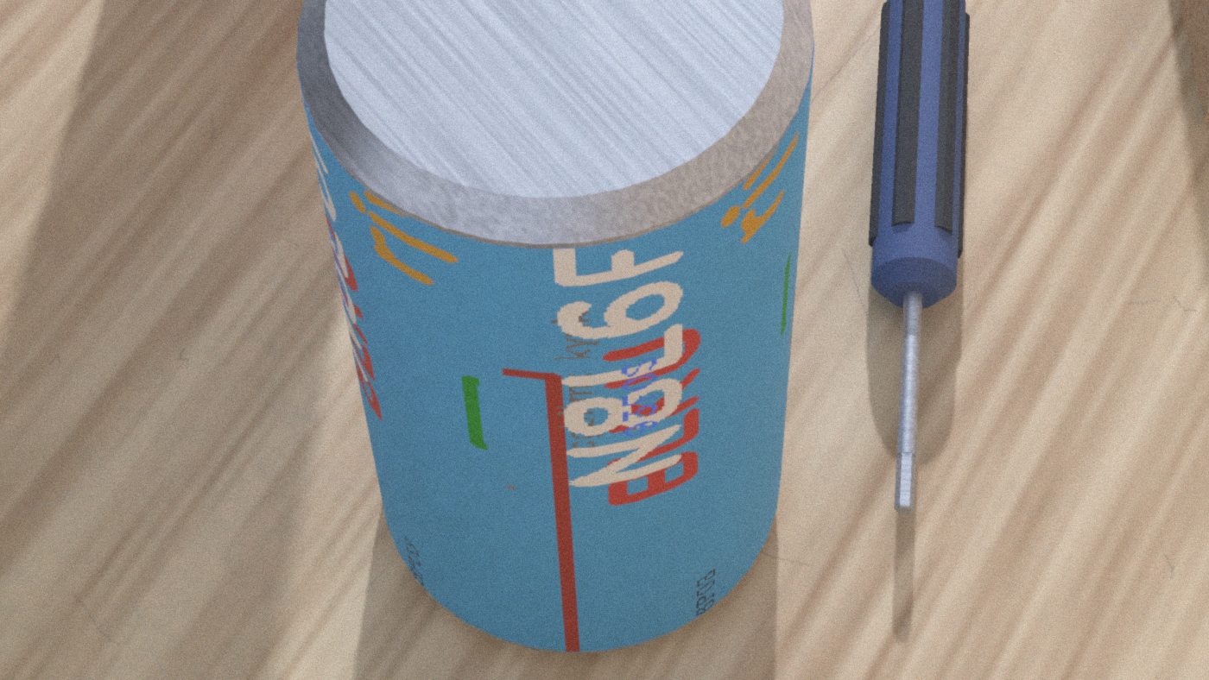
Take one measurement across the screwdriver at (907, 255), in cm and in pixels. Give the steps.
Physical span ≈ 1.5 cm
Edge pixels: (872, 254), (958, 258)
Span in pixels = √((958 - 872)² + (258 - 254)²) = 86 px
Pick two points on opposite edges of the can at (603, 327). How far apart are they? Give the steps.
Physical span ≈ 6.3 cm
Edge pixels: (348, 327), (792, 327)
Span in pixels = 792 - 348 = 444 px
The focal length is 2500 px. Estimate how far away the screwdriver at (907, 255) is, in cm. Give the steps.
Distance = focal length · physical span / span in pixels = 2500 · 1.5 / 86 = 43.6 cm
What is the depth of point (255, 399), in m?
0.429
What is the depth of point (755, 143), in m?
0.307
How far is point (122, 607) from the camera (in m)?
0.408
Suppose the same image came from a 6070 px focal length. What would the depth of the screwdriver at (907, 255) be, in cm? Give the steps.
Distance = focal length · physical span / span in pixels = 6070 · 1.5 / 86 = 105.9 cm
